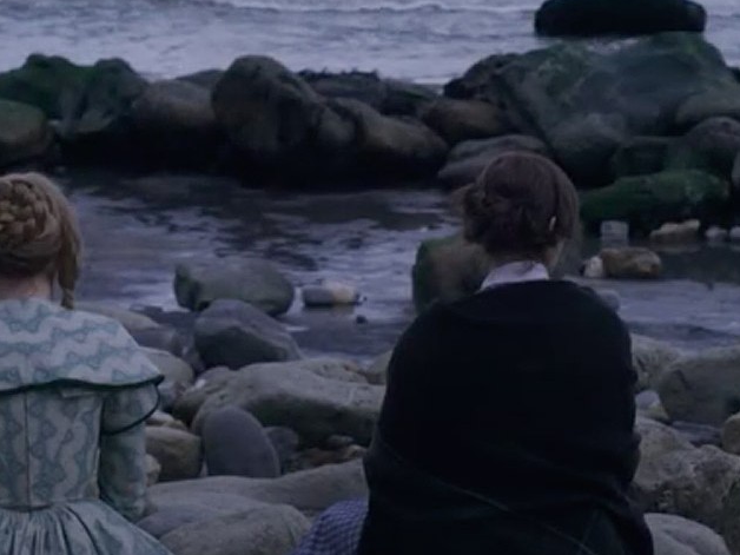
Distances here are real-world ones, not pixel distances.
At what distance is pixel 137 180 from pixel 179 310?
14.4 ft

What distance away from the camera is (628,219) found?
15120 millimetres

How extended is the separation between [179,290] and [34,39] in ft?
37.3

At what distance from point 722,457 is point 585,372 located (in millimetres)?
2175

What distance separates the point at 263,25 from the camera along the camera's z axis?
970 inches

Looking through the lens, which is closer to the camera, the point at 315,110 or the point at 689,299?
the point at 689,299

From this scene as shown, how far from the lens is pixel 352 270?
14.0 meters

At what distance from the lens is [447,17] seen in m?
25.4

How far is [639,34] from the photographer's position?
24086 mm

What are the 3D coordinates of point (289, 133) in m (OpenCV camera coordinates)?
(-0.54, -0.97, 16.89)

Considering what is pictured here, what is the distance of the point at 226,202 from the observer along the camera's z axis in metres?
16.3

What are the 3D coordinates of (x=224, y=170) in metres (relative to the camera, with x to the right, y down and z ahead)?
(-1.00, -0.73, 17.18)

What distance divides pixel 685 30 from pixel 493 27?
2006 millimetres

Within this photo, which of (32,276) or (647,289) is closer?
(32,276)

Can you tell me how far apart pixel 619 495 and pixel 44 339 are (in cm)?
127

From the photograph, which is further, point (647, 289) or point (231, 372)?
point (647, 289)

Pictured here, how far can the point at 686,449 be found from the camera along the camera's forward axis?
25.5 ft

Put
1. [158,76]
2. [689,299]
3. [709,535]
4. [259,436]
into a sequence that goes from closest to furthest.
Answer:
[709,535] → [259,436] → [689,299] → [158,76]

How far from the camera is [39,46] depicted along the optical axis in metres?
23.3

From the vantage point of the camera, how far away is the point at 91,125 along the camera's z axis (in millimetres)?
17602

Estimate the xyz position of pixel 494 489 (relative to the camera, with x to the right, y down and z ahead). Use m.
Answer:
(0.25, 0.43, 5.14)

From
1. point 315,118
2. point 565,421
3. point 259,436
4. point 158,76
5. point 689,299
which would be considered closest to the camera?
point 565,421

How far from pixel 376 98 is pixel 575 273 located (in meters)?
4.86
